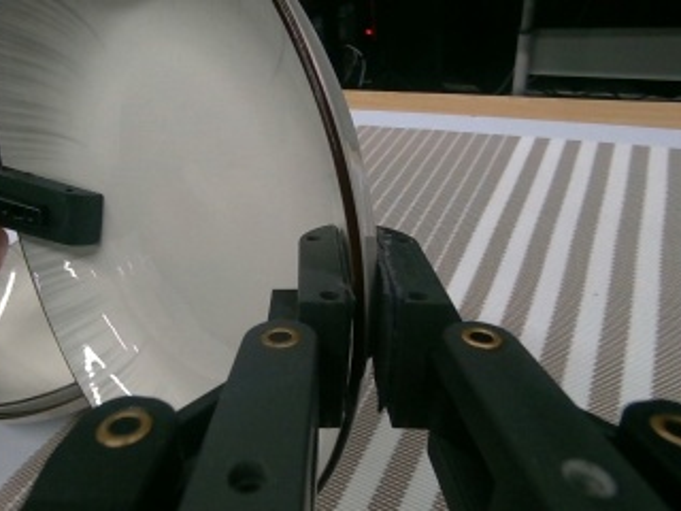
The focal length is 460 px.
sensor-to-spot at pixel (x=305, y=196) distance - 4.8in
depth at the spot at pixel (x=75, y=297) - 7.4in
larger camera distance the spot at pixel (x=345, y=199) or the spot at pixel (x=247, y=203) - the spot at pixel (x=247, y=203)
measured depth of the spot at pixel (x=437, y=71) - 66.2in
